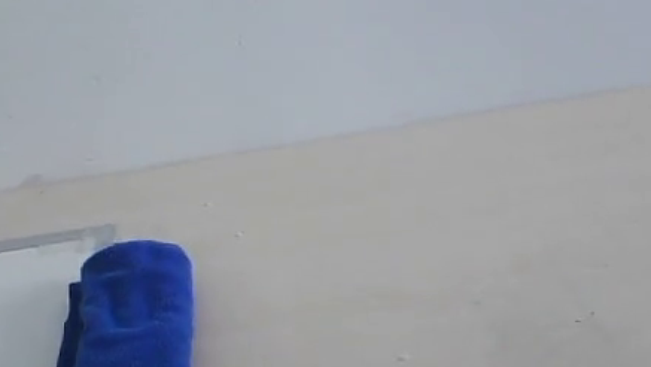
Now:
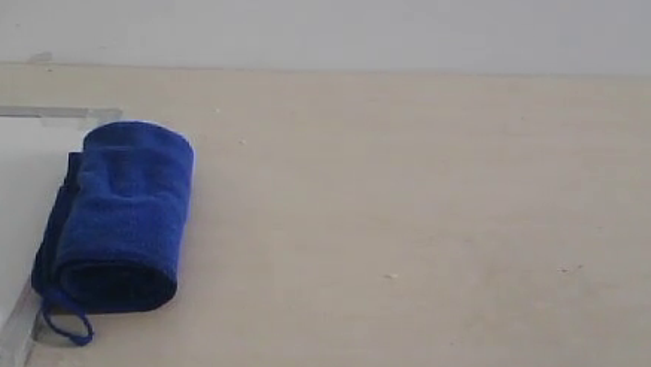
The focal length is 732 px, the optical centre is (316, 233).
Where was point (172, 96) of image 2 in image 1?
[162, 197]
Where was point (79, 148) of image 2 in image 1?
[78, 278]
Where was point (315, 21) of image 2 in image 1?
[288, 97]
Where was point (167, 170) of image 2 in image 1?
[166, 288]
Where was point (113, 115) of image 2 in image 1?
[108, 233]
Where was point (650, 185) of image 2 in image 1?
[649, 208]
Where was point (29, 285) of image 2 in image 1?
out of view
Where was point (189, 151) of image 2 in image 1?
[186, 260]
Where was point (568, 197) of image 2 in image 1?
[569, 237]
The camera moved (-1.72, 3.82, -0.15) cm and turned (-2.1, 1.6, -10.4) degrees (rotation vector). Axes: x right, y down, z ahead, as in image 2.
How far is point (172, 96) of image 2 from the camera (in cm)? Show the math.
Same point in image 1: (162, 197)
Lens distortion: small
Corrected for the turn = (162, 197) rotated by (2.1, -1.6, 10.4) degrees = (152, 141)
Disparity in y = 141 − 96 = 45 px
Pixels from centre = 141 − 233 = -92 px
Depth = (focal length × move down − pixels from centre × move ahead) ÷ disparity = (732 × 3.82 − (-92) × (-0.15)) ÷ 45 = (2796.24 − 13.8) ÷ 45 = 2782.44 ÷ 45 = 61.8 cm
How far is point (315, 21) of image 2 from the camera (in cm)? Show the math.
Same point in image 1: (288, 97)
Lens distortion: small
Corrected for the turn = (288, 97) rotated by (2.1, -1.6, 10.4) degrees = (295, 64)
Disparity in y = 64 − 21 = 43 px
Pixels from centre = 64 − 233 = -169 px
Depth = (focal length × move down − pixels from centre × move ahead) ÷ disparity = (732 × 3.82 − (-169) × (-0.15)) ÷ 43 = (2796.24 − 25.35) ÷ 43 = 2770.89 ÷ 43 = 64.4 cm
